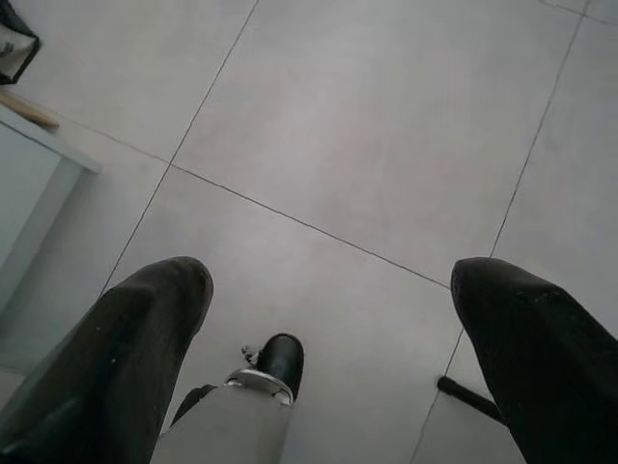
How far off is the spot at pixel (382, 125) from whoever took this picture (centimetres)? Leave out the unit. 65.7
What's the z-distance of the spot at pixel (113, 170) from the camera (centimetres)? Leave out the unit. 67.5
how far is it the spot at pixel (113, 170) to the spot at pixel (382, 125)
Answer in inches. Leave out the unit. 18.5
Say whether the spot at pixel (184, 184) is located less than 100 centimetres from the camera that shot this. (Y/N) Y
